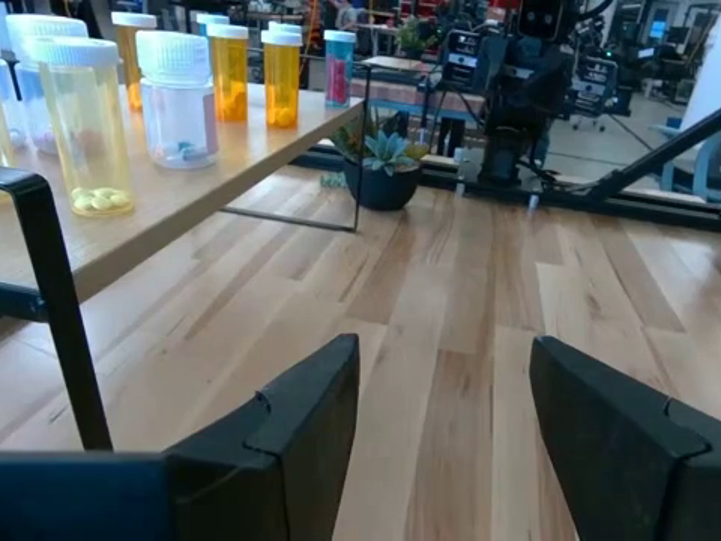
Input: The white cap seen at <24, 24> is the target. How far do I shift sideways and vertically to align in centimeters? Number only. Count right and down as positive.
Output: -18.6, -8.8
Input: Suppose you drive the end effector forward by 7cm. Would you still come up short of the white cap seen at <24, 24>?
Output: Yes
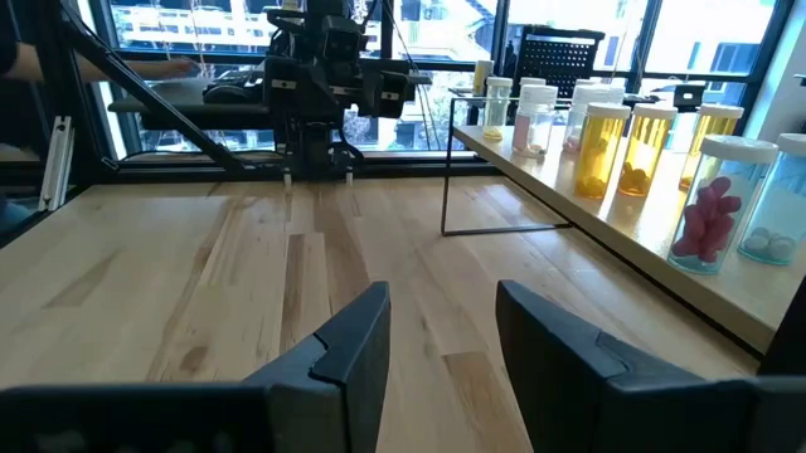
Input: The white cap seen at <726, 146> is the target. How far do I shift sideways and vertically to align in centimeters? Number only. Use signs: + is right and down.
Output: +12.3, -2.7
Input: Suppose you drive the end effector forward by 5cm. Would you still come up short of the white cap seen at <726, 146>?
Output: Yes
